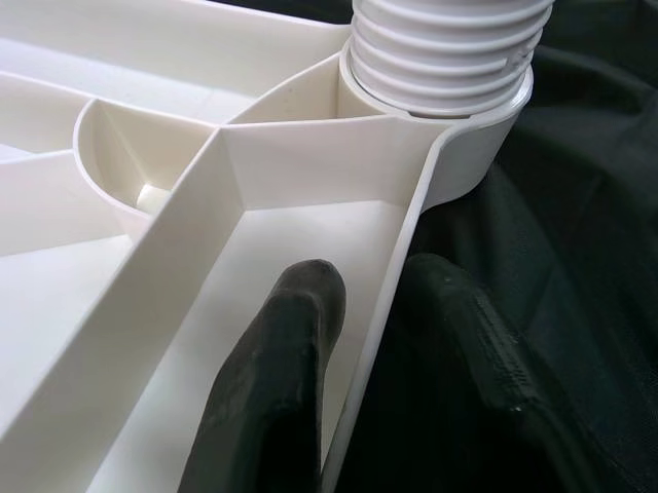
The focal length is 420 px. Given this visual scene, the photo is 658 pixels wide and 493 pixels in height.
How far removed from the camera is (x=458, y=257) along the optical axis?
124 mm

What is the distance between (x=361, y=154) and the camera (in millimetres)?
117

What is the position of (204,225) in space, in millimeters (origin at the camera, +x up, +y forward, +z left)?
(7, 132, 42)

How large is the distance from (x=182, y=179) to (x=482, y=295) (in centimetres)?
8.6

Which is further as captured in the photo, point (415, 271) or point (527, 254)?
point (527, 254)

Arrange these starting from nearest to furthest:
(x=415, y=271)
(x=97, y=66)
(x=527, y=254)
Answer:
(x=415, y=271), (x=527, y=254), (x=97, y=66)

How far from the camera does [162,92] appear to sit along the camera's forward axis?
174mm

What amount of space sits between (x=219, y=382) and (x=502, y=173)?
0.385ft

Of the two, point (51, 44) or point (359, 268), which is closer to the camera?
point (359, 268)

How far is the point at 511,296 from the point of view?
114 mm

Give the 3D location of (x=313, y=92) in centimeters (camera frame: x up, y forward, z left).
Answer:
(5.0, 13.4, 0.7)

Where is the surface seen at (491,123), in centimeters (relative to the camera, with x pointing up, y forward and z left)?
(3.3, 11.1, -4.2)

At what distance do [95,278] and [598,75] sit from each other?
207 mm

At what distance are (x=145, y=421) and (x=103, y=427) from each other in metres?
0.010

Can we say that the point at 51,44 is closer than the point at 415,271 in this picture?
No

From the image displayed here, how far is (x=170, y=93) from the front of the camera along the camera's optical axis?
0.174 meters

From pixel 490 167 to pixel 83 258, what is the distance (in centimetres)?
14.4

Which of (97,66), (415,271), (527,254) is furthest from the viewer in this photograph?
(97,66)

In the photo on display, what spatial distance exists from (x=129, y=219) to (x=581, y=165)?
15.2cm

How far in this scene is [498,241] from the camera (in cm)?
12.6

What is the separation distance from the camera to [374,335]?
7.0 centimetres

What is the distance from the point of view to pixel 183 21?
0.526 feet

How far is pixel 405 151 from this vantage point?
0.378 ft
